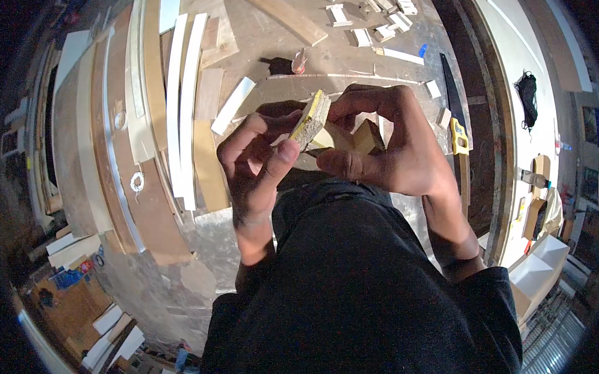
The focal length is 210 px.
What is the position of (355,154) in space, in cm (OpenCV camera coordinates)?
(4.0, -2.3, 14.2)

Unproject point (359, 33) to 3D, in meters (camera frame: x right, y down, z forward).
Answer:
(0.190, -0.500, 0.505)

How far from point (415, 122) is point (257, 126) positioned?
129 mm

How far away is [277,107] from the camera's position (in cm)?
19.1

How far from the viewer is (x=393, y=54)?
531 mm

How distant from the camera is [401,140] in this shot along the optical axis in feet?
0.450

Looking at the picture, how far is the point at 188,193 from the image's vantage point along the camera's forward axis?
61.1 cm

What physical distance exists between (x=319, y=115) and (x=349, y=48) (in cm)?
57.4

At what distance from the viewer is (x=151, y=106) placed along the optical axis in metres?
0.519

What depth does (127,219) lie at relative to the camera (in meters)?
0.597

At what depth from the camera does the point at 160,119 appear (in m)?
0.543

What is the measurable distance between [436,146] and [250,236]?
0.730ft

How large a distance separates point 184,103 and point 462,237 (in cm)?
73.9

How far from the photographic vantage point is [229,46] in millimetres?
522

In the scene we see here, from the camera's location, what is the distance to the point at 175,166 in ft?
1.911

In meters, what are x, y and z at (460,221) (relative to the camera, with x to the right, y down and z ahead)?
(0.186, 0.039, 0.180)
